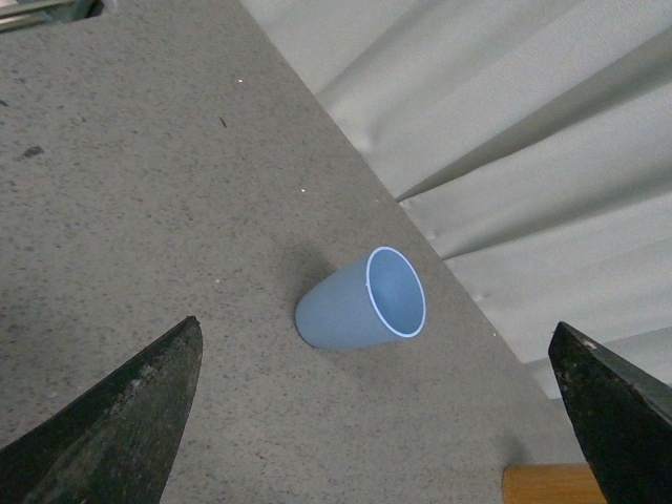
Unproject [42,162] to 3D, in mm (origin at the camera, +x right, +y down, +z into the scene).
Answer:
(-201, -66, 285)

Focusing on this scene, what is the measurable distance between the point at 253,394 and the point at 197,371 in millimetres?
256

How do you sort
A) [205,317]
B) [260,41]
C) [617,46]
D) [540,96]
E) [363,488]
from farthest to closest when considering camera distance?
1. [260,41]
2. [540,96]
3. [617,46]
4. [363,488]
5. [205,317]

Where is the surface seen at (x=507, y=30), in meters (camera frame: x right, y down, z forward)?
(0.189, -0.250, 0.455)

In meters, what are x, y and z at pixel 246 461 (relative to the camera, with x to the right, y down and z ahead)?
(-0.067, 0.153, 0.315)

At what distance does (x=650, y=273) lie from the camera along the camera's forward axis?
0.57m

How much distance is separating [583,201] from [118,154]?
1.798ft

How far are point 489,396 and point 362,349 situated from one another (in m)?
0.29

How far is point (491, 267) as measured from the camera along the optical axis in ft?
2.12

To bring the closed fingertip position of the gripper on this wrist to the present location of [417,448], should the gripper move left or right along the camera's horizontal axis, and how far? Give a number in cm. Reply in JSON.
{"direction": "right", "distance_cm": 8.3}

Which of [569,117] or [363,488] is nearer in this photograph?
[363,488]

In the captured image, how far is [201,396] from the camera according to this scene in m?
0.31

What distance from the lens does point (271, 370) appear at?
361 mm

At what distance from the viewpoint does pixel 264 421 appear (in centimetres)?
33.8

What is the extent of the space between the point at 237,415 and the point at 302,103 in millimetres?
395

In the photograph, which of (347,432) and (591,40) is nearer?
(347,432)

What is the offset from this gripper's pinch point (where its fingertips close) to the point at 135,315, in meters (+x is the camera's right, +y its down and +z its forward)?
(-0.149, 0.019, 0.192)

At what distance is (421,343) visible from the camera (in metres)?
0.55

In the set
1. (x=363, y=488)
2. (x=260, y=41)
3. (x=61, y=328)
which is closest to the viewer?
(x=61, y=328)

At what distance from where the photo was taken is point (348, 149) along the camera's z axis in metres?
0.59

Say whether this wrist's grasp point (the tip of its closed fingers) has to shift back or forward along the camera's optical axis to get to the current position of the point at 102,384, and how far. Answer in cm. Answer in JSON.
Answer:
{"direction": "back", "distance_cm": 2.6}

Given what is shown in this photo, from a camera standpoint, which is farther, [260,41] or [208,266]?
[260,41]

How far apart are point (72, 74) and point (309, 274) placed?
0.870ft

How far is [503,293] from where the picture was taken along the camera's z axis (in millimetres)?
677

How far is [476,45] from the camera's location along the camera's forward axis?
47.4cm

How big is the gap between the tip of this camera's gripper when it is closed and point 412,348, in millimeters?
442

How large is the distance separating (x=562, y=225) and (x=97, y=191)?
0.55 m
